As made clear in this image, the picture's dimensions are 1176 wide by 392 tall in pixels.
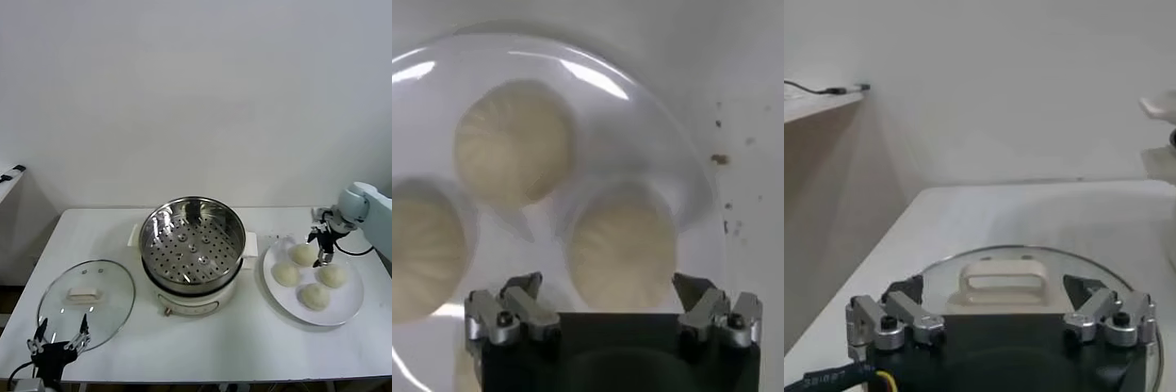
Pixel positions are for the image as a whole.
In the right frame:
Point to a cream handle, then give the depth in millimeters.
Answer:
[999, 284], 345 millimeters

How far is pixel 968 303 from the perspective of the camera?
346 millimetres

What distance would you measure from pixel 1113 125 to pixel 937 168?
13.92 inches

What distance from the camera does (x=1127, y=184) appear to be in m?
0.649

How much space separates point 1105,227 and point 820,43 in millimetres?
630

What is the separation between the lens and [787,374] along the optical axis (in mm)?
316

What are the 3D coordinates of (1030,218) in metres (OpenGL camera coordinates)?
(0.081, -0.037, -0.565)

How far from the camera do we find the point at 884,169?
29.69 inches

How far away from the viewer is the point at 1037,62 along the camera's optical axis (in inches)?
24.88

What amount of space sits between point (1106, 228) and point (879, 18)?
548mm

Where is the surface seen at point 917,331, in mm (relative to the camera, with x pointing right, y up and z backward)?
(-30, -65, -165)

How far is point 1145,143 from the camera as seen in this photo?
0.650m

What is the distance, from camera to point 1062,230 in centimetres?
51.9

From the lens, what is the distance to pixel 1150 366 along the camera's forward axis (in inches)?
11.34

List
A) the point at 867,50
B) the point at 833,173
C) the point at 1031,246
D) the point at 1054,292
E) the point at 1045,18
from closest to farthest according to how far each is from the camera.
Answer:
1. the point at 1054,292
2. the point at 1031,246
3. the point at 1045,18
4. the point at 867,50
5. the point at 833,173

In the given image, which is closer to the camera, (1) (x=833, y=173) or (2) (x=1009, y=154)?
(2) (x=1009, y=154)

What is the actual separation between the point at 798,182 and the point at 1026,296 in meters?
0.668

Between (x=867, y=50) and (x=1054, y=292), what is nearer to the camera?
(x=1054, y=292)
